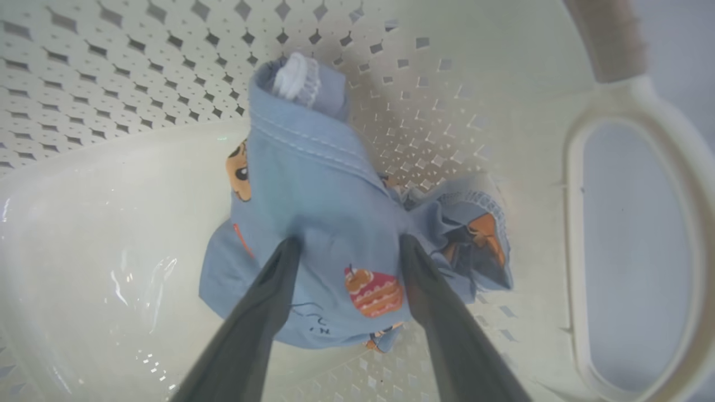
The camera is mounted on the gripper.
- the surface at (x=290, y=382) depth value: 22.1 centimeters
